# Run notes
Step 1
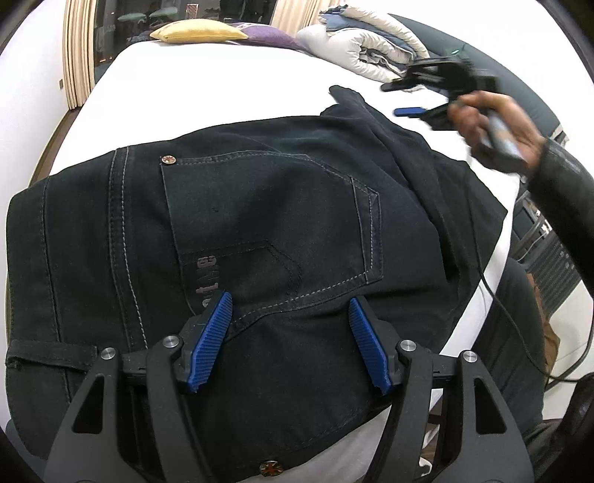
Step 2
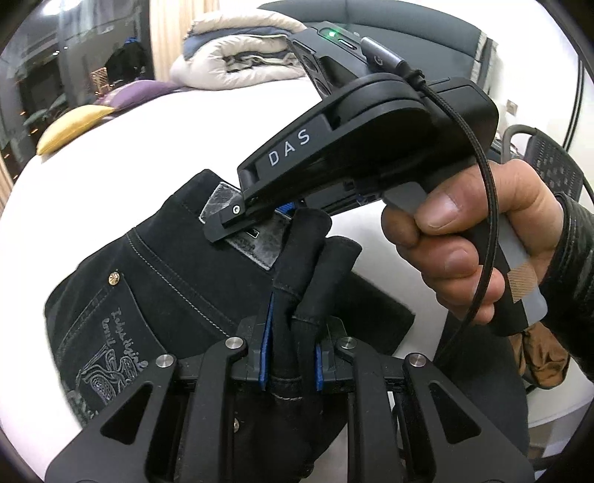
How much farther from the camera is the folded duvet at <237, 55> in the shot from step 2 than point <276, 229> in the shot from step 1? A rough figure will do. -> 72 centimetres.
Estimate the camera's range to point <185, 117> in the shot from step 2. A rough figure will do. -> 56 centimetres.
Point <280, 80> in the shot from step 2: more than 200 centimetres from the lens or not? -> No.
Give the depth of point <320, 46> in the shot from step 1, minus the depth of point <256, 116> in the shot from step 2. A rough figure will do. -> 41 centimetres.
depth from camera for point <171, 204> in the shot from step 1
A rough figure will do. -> 11 centimetres.
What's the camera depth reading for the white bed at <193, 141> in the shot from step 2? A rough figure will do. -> 42 centimetres.
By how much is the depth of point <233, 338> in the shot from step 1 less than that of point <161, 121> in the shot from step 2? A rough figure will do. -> 46 centimetres.
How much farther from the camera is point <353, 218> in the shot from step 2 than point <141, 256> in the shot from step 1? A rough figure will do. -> 16 centimetres.
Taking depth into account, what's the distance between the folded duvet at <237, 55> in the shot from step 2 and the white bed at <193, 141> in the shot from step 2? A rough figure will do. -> 83 centimetres.
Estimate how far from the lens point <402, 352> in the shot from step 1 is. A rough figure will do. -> 7 centimetres.
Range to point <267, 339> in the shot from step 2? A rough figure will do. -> 8 centimetres.
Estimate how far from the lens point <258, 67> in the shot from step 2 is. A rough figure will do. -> 92 centimetres.
